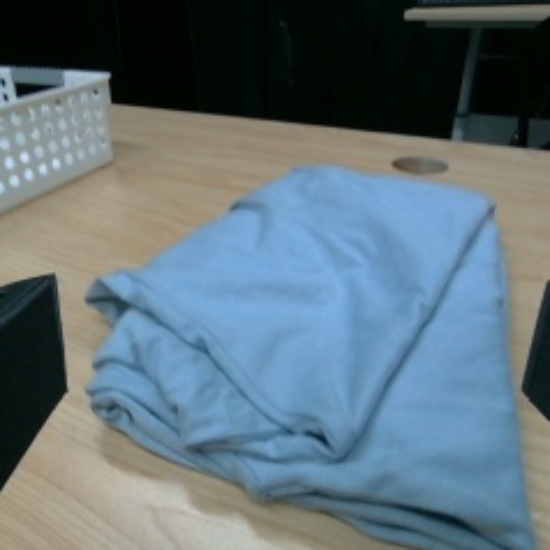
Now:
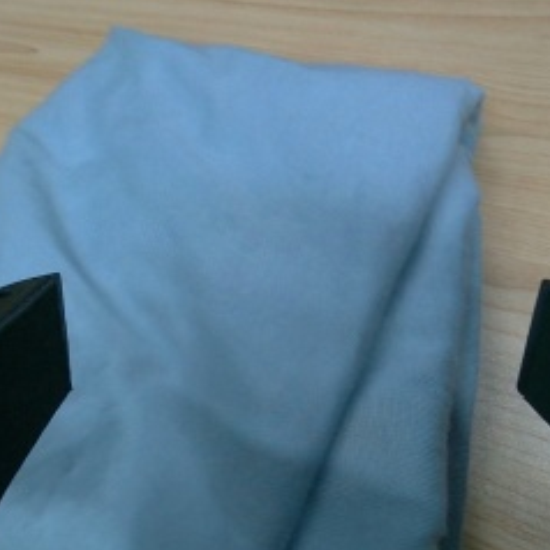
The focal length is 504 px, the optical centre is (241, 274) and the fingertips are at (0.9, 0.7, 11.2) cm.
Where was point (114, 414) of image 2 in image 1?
[330, 284]
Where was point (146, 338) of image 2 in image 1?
[350, 255]
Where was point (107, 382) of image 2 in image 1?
[326, 272]
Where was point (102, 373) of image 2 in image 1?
[325, 268]
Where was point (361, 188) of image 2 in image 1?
[440, 221]
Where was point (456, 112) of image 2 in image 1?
[484, 203]
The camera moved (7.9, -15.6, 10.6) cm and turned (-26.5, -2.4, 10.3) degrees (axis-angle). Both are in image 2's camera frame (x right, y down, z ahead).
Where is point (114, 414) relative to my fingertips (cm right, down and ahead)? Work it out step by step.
In image 1: (330, 284)
Lens distortion: small
Without the rotation = (330, 284) rotated by (26.5, 2.4, -10.3) degrees = (341, 14)
Shift in y = 14 - 414 = -400 px
Pixels from centre = 14 - 274 = -260 px
Depth = (focal length * move down - pixels from centre * move ahead) / shift = (504 * (-15.6) - (-260) * 10.6) / (-400) = (-7862.4 - (-2756)) / (-400) = -5106.4 / (-400) = 12.8 cm
Right of the camera = (x - centre x) * depth / focal length = (114 - 241) * 12.8 / 504 = -3.2 cm
Down from the camera = (y - centre y) * depth / focal length = (414 - 274) * 12.8 / 504 = 3.6 cm
From the fingertips = (right, down, depth) - fingertips = (-3.2, 3.6, 12.8) - (0.9, 0.7, 11.2) = (-4.1, 2.9, 1.6) cm
Would closing now pinch that exact spot? no
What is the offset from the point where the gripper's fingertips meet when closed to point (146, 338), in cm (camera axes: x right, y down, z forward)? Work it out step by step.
In image 1: (350, 255)
Lens distortion: small
Without the rotation = (350, 255) rotated by (26.5, 2.4, -10.3) degrees = (361, -28)
Shift in y = -28 - 338 = -366 px
Pixels from centre = -28 - 274 = -302 px
Depth = (focal length * move down - pixels from centre * move ahead) / shift = (504 * (-15.6) - (-302) * 10.6) / (-366) = (-7862.4 - (-3201.2)) / (-366) = -4661.2 / (-366) = 12.7 cm
Right of the camera = (x - centre x) * depth / focal length = (146 - 241) * 12.7 / 504 = -2.4 cm
Down from the camera = (y - centre y) * depth / focal length = (338 - 274) * 12.7 / 504 = 1.6 cm
From the fingertips = (right, down, depth) - fingertips = (-2.4, 1.6, 12.7) - (0.9, 0.7, 11.2) = (-3.3, 0.9, 1.5) cm
Would closing now pinch that exact spot? maybe
